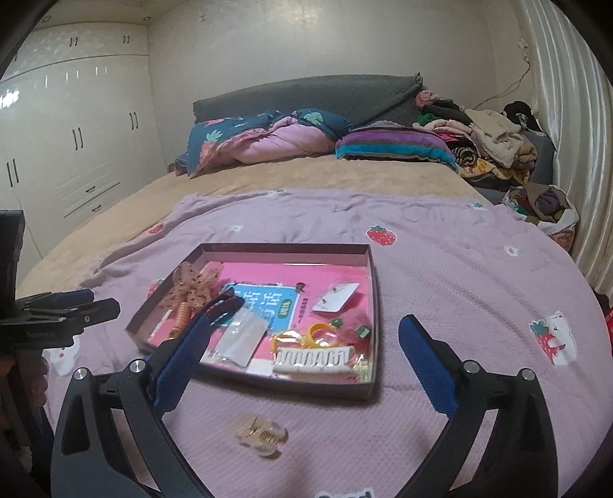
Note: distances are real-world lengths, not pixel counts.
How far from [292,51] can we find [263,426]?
2.467m

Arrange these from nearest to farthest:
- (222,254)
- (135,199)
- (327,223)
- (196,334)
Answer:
(196,334), (222,254), (327,223), (135,199)

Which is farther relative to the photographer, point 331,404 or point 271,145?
point 271,145

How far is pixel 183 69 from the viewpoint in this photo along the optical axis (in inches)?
69.72

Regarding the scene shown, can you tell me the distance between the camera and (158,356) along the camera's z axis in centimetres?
7.0

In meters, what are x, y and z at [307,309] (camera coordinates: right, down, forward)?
(0.004, 0.074, 0.294)

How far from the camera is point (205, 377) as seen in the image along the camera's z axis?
0.707 ft

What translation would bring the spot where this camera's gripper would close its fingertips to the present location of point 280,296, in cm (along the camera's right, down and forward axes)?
(-3.4, 2.5, 18.9)

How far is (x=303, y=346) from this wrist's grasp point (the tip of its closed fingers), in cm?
12.0

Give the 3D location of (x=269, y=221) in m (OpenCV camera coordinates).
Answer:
(-0.078, -0.067, 0.521)

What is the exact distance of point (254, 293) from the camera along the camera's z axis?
331mm

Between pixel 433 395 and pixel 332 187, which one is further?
pixel 332 187

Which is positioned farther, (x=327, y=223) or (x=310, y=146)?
(x=310, y=146)

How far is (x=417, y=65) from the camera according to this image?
139.5cm

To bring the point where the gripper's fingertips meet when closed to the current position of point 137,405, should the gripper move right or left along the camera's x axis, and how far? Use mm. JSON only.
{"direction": "left", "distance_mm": 50}

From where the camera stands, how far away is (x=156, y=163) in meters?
2.320

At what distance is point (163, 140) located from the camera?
7.496 feet

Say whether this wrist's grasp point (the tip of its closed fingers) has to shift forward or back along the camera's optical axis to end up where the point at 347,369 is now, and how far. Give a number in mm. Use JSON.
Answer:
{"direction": "forward", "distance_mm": 52}

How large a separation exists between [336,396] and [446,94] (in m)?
2.315

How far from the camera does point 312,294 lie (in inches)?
12.60

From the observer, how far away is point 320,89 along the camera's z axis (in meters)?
1.654

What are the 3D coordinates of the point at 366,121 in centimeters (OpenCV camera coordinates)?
(50.9, -107.5, 167.2)

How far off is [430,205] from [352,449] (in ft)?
1.828

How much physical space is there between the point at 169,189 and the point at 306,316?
1185 millimetres

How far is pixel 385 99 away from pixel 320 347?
2.011m

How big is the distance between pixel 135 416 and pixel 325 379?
168 mm

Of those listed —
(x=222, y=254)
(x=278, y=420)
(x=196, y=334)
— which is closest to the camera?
(x=196, y=334)
